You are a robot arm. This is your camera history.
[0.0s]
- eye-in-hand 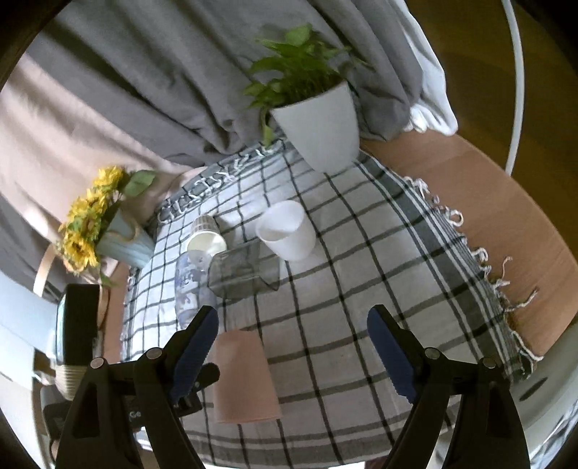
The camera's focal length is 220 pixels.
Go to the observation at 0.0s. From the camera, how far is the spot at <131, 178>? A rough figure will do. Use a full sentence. The picture puts the spot at <131, 178> at a depth of 17 inches.
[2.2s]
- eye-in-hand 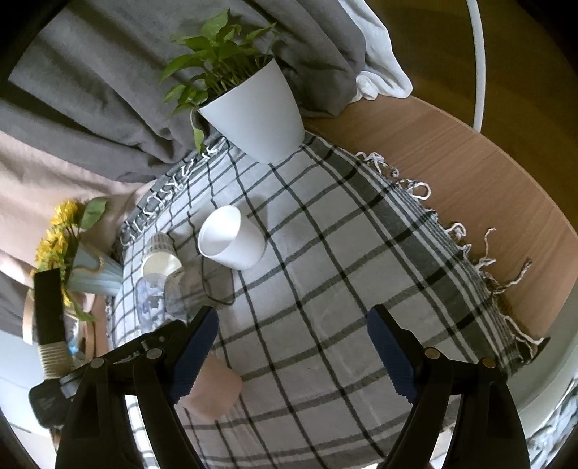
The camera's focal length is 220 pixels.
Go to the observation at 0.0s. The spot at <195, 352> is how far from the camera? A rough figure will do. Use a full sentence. The range from the camera to the spot at <195, 352> is 3 inches.
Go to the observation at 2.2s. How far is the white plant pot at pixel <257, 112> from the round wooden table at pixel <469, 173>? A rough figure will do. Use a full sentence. Going straight from the white plant pot at pixel <257, 112> to the round wooden table at pixel <469, 173> covers 11 inches.
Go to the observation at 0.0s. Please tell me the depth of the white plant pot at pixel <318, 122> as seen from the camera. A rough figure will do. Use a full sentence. Judging by eye, the white plant pot at pixel <318, 122> is 12 inches from the camera.
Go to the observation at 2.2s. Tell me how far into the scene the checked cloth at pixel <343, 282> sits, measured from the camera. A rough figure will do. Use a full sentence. The checked cloth at pixel <343, 282> is at a depth of 9 inches.
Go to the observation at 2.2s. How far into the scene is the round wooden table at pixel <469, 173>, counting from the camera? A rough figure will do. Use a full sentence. The round wooden table at pixel <469, 173> appears at a camera distance of 8 inches.
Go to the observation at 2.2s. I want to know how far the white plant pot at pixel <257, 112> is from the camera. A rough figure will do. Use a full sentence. Along the camera's viewing axis, the white plant pot at pixel <257, 112> is 10 inches out.
